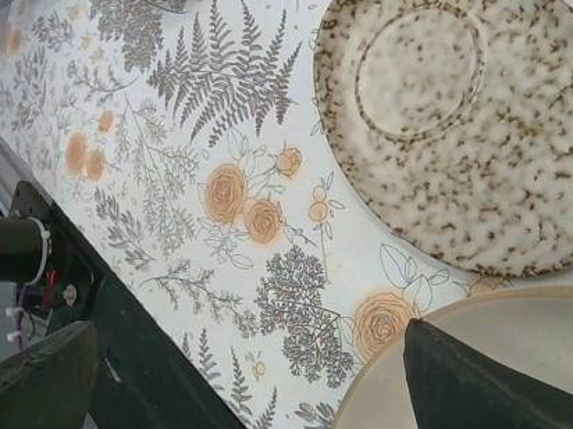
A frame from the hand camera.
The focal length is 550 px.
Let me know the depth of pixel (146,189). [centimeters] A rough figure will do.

I'd say 43cm.

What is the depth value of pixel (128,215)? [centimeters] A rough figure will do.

Maybe 44cm.

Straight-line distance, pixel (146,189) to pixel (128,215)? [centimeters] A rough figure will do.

approx 3cm

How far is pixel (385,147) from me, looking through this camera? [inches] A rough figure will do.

Somewhere near 11in.

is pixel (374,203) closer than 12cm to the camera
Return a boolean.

false

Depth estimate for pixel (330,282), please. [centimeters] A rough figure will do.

About 30cm from the camera.

